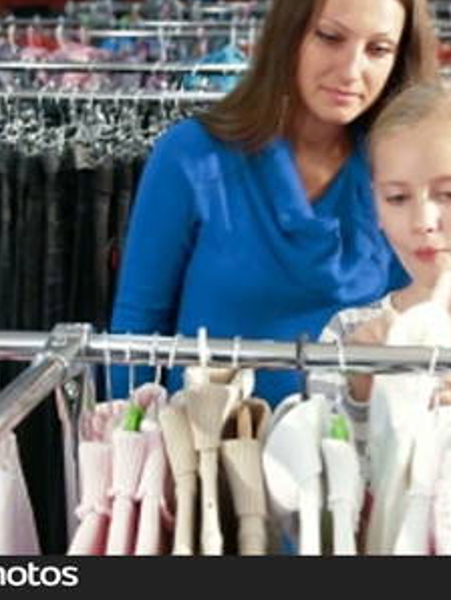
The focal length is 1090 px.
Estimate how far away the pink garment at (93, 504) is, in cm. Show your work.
Endpoints: (98, 441), (86, 555)
Real size ≈ 8.8 cm
Size in pixels = sqrt((98 - 86)^2 + (555 - 441)^2) = 115 px
Depth = focal length * real size / size in pixels = 1090 * 8.8 / 115 = 83.4 cm
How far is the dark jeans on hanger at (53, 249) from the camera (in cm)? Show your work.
Endpoints: (55, 150), (52, 324)
Real size ≈ 28.5 cm
Size in pixels = sqrt((55 - 52)^2 + (324 - 150)^2) = 174 px
Depth = focal length * real size / size in pixels = 1090 * 28.5 / 174 = 178.5 cm
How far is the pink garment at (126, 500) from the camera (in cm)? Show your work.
Endpoints: (130, 431), (122, 555)
Real size ≈ 9.5 cm
Size in pixels = sqrt((130 - 122)^2 + (555 - 431)^2) = 124 px
Depth = focal length * real size / size in pixels = 1090 * 9.5 / 124 = 83.5 cm
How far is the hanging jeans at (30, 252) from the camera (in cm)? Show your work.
Endpoints: (32, 155), (29, 328)
Real size ≈ 28.4 cm
Size in pixels = sqrt((32 - 29)^2 + (328 - 155)^2) = 173 px
Depth = focal length * real size / size in pixels = 1090 * 28.4 / 173 = 178.9 cm
